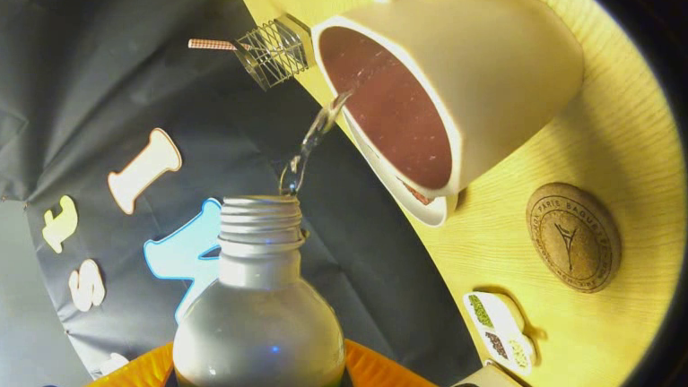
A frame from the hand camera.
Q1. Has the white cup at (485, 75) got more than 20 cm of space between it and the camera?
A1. nope

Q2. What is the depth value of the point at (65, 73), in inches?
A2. 18.9 in

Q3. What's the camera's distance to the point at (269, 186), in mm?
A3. 642 mm

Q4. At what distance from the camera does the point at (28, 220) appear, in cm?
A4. 72.5 cm

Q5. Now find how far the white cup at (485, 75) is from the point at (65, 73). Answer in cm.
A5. 96.1 cm

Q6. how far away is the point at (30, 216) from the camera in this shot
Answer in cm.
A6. 72.7 cm

